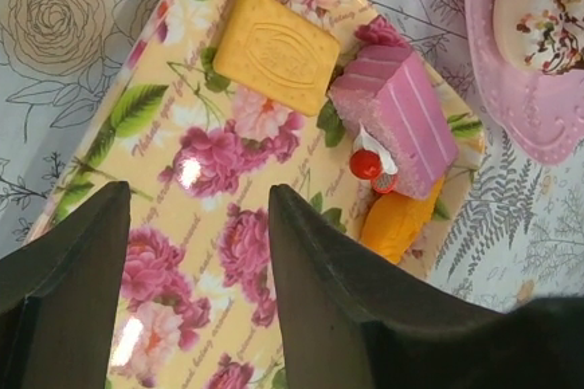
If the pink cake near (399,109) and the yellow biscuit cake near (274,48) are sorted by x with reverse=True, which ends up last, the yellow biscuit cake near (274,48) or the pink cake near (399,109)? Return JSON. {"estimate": "the yellow biscuit cake"}
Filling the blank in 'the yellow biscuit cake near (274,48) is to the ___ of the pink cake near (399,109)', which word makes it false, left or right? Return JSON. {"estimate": "right"}
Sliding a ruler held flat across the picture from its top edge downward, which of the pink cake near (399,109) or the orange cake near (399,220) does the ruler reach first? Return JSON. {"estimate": "the pink cake"}
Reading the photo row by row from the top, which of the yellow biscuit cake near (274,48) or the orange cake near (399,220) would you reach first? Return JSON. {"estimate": "the yellow biscuit cake"}
